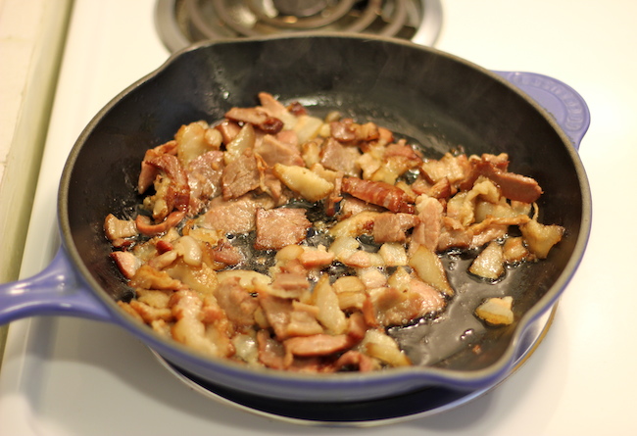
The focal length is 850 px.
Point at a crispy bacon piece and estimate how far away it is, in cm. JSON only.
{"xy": [504, 181], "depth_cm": 49.5}
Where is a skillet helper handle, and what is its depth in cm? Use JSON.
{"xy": [555, 101], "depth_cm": 53.1}
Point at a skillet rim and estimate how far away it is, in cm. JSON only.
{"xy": [348, 376], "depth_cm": 37.7}
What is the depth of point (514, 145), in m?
0.522
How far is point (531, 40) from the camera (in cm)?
60.5
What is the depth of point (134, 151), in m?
0.518
